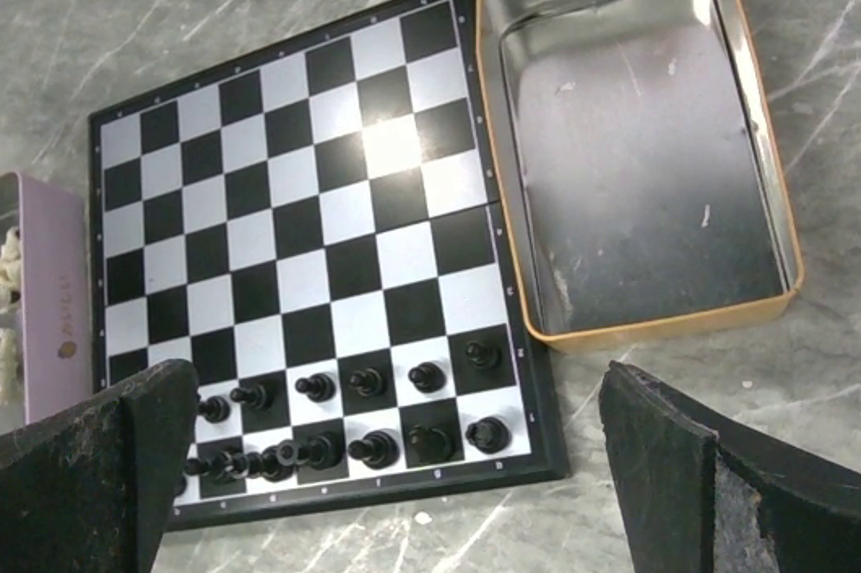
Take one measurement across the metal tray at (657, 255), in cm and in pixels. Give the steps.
Physical size ~ 12.9 cm
Edges: (497, 164), (765, 108)
Size in pixels = sqrt((765 - 497)**2 + (164 - 108)**2) = 274 px
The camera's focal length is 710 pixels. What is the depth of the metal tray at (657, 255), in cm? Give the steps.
Distance from the camera = focal length * physical size / size in pixels = 710 * 12.9 / 274 = 33.4 cm
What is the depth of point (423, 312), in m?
0.37
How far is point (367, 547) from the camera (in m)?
0.37
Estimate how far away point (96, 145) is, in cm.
47.7
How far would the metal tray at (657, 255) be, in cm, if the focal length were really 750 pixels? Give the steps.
Distance from the camera = focal length * physical size / size in pixels = 750 * 12.9 / 274 = 35.3 cm
